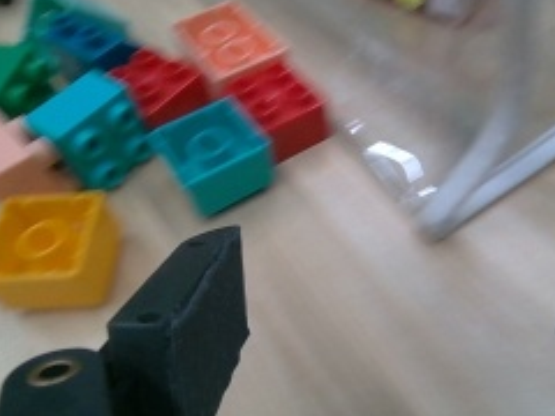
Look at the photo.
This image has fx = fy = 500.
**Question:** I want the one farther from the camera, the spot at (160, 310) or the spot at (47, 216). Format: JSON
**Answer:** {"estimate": "spot at (47, 216)"}

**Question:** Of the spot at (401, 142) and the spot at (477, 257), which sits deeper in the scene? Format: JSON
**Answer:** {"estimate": "spot at (401, 142)"}

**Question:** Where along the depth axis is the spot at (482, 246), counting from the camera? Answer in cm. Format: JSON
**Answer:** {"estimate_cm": 16.7}

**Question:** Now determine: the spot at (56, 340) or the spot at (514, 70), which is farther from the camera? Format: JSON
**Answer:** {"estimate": "spot at (56, 340)"}

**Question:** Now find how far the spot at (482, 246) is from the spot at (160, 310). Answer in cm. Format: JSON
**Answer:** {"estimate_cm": 13.0}

